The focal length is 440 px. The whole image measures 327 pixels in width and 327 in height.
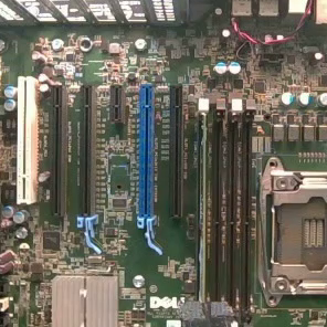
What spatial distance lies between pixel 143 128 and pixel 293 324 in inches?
6.76

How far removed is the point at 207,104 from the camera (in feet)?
0.925

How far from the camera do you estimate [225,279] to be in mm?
302

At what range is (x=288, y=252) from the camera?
0.981ft

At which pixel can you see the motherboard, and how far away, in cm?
[119,175], 30.7 cm

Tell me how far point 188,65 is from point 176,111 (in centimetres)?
3.5

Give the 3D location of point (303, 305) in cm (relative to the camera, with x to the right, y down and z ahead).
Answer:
(9.8, 9.9, 30.2)

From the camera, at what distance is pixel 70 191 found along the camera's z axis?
0.310 metres

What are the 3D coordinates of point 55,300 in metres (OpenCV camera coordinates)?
(-0.073, 0.092, 0.301)

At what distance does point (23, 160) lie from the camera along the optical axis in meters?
0.299

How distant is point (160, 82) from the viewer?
0.303 m

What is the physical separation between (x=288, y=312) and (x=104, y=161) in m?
0.166

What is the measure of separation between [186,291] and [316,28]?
0.651 feet

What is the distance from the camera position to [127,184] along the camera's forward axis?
0.307 m

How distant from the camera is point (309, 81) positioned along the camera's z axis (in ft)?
0.975
